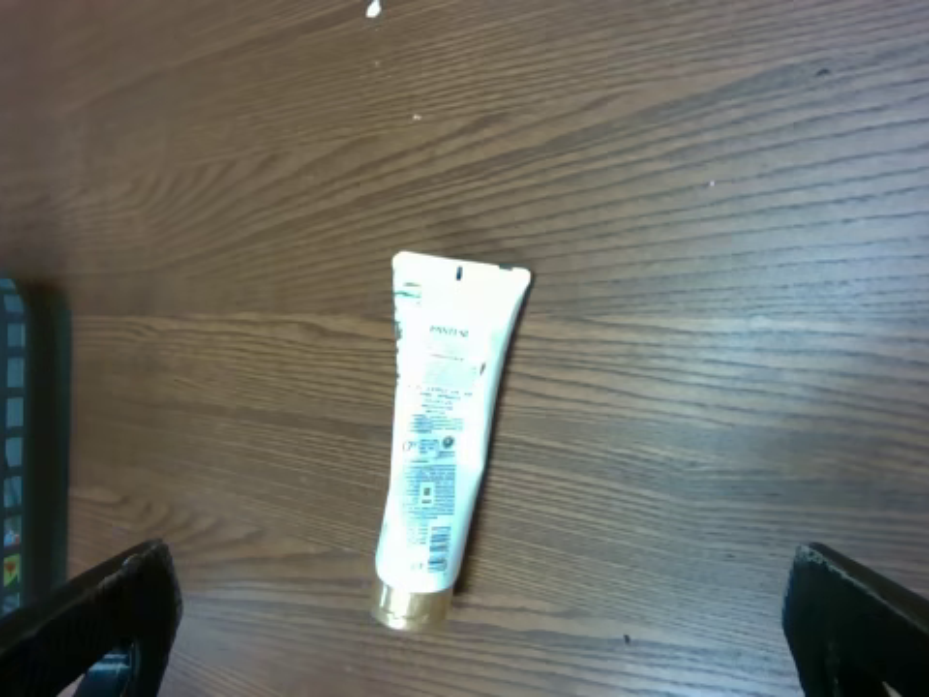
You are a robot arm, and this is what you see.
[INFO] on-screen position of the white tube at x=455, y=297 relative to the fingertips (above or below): above
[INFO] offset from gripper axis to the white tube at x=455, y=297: left by 0.01 meters / down by 0.05 meters
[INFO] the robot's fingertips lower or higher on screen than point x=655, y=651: higher
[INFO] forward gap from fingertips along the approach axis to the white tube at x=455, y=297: 0.26 meters
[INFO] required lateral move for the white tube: left
